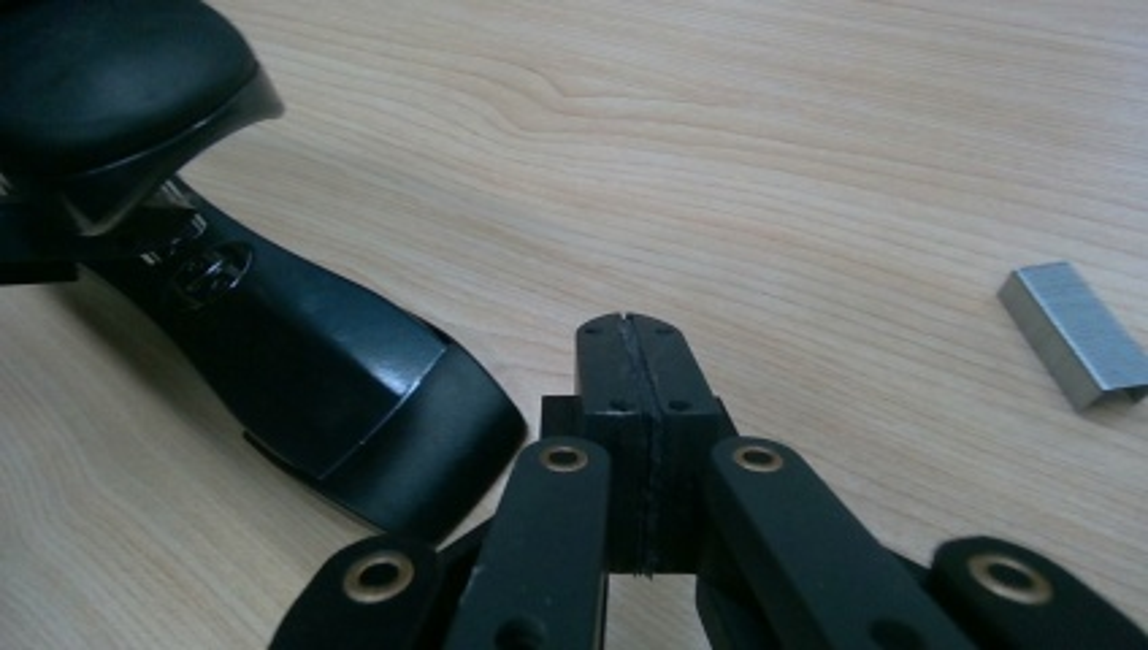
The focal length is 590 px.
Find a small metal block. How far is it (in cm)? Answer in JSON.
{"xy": [1089, 353], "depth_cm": 12.6}
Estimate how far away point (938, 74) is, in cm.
20.5
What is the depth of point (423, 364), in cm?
14.3
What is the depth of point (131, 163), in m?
0.066
